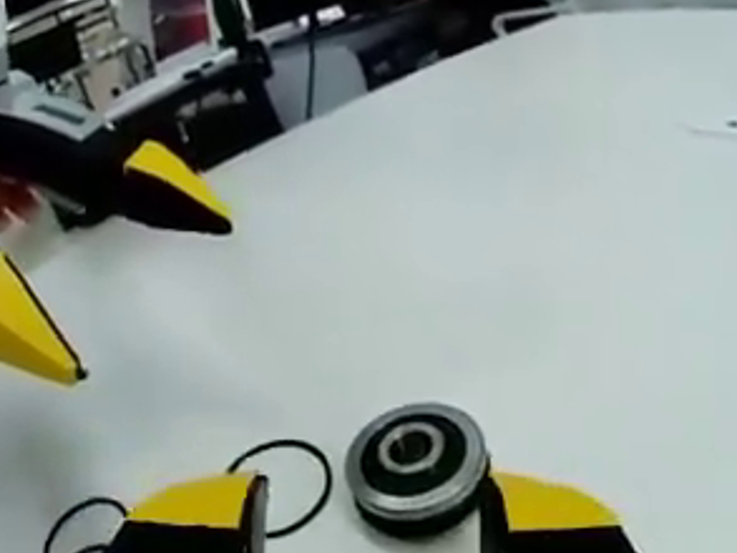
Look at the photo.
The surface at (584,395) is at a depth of 0.17 m.
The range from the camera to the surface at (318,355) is 0.24 m.
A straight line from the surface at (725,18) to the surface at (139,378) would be 0.90 m long.
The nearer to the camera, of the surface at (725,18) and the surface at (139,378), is the surface at (139,378).
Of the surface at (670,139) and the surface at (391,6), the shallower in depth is the surface at (670,139).
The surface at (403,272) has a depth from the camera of 0.28 m.
